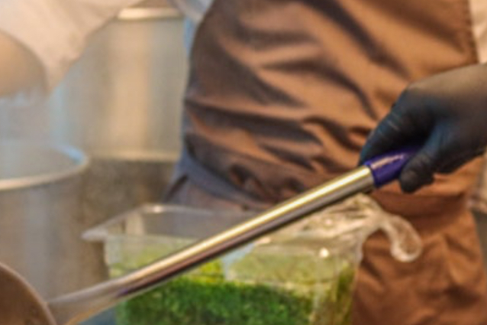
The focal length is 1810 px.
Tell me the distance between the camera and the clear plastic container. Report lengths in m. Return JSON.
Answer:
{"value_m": 1.62}
